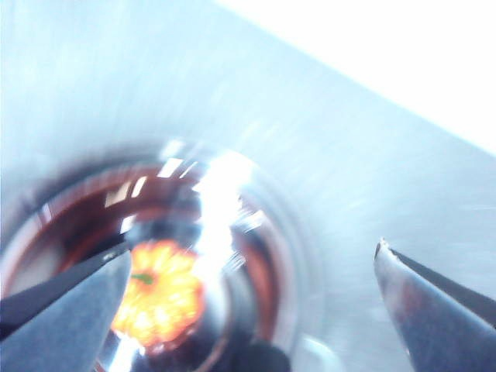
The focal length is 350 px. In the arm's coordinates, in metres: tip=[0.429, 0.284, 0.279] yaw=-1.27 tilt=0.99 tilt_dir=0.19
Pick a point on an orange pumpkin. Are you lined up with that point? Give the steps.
Orange pumpkin: at (159, 294)
Going straight down, the gripper lands at: (206, 354)
Error right in the picture: about -0.044 m
Error up in the picture: about 0.029 m
Picture right, in the arm's axes = (cos(yaw), sin(yaw)) = (cos(-1.27), sin(-1.27)) = (0.296, -0.955)
Picture up, in the arm's axes = (-sin(yaw), cos(yaw)) = (0.955, 0.296)
Move = error right * picture right + error up * picture up = -0.044 * (0.296, -0.955) + 0.029 * (0.955, 0.296) = (0.015, 0.051) m
Goal = tip + move = (0.429, 0.284) + (0.015, 0.051) = (0.444, 0.335) m
Distance to move = sqrt(0.015^2 + 0.051^2) = 0.053 m
Lined up (within 0.02 m)? 0.053 >= 0.02, so no
